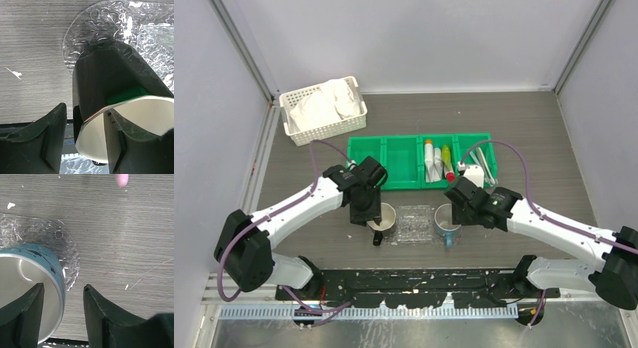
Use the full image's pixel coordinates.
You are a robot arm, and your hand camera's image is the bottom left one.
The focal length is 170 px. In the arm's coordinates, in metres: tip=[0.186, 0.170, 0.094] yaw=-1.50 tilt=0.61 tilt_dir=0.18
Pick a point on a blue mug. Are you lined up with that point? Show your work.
Blue mug: pixel (2, 285)
Where the gripper would land if lowered vertically: (62, 288)
Offset right in the image ≈ -0.069 m
Offset up in the image ≈ -0.011 m
Image right, in the arm's axes = (cos(yaw), sin(yaw)) = (cos(-1.50), sin(-1.50)) = (0.071, -0.997)
Image up, in the arm's axes = (-sin(yaw), cos(yaw)) = (0.997, 0.071)
Move = offset right · image right + offset up · image up = -0.069 · (0.071, -0.997) + (-0.011) · (0.997, 0.071) = (-0.016, 0.068) m
Goal = tip + move = (0.186, 0.170) + (-0.016, 0.068) = (0.170, 0.238) m
Distance to move = √((-0.016)² + 0.068²) = 0.070 m
Lined up (within 0.02 m)? 0.070 ≥ 0.02, so no
